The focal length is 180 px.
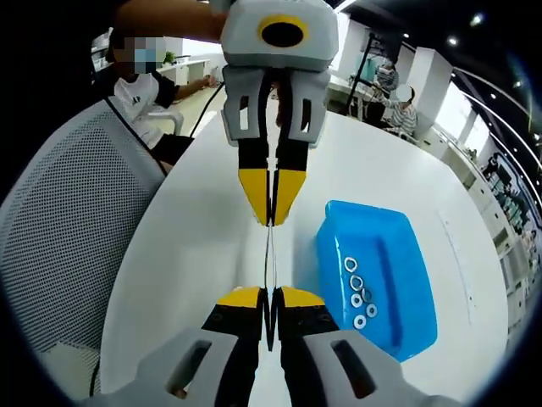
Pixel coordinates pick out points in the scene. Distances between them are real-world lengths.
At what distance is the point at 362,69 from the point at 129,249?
6.555ft

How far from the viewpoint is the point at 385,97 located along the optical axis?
1506 millimetres

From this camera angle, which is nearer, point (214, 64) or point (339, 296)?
point (339, 296)

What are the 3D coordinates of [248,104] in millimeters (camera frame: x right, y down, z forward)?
(-17, -75, 115)

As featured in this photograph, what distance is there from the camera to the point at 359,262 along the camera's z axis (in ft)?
0.63

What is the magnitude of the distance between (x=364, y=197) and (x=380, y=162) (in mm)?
186

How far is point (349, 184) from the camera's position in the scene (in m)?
0.29

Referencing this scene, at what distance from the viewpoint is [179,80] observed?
2.24 meters

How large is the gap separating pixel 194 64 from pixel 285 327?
14.040ft

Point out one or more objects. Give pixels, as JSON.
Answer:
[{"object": "tweezers", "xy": [269, 255]}]

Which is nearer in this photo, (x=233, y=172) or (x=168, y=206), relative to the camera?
(x=168, y=206)

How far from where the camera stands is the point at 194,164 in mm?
267

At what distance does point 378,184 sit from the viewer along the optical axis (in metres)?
0.31

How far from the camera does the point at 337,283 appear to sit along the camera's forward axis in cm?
13.2

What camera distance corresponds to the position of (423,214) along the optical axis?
28.3 centimetres

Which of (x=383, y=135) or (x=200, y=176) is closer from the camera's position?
(x=200, y=176)

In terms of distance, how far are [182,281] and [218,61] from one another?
4647mm

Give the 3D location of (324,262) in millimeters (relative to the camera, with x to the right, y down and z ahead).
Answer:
(53, 55, 169)
